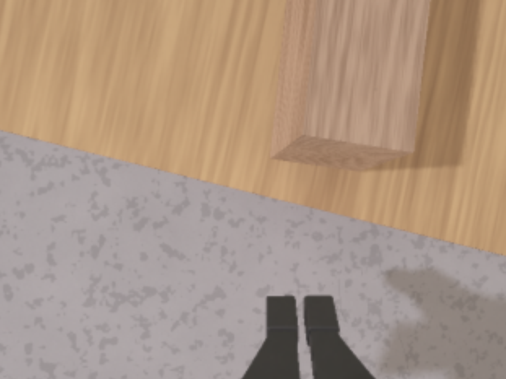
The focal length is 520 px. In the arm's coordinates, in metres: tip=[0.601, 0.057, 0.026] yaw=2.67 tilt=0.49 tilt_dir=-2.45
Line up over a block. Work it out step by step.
Block: pixel (352, 57)
Spot straight below the gripper: (253, 285)
Gap right in the picture ≈ 0.026 m
Gap up in the picture ≈ 0.084 m
Picture right, in the arm's axes = (cos(yaw), sin(yaw)) = (cos(2.67), sin(2.67)) = (-0.891, 0.454)
Picture up, in the arm's axes = (-sin(yaw), cos(yaw)) = (-0.454, -0.891)
Move = gap right × picture right + gap up × picture up = 0.026 × (-0.891, 0.454) + 0.084 × (-0.454, -0.891) = (-0.061, -0.063) m
Goal = tip + move = (0.601, 0.057) + (-0.061, -0.063) = (0.540, -0.006) m
Length of the move = √((-0.061)² + (-0.063)²) = 0.088 m
Lined up already (within 0.02 m)? 0.088 ≥ 0.02, so no
